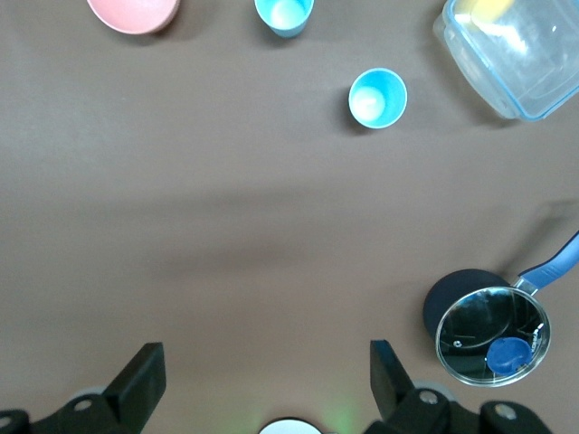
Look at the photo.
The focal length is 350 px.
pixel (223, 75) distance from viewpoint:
0.550 meters
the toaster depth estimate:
Not found
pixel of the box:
(516, 54)
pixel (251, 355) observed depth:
0.658 meters
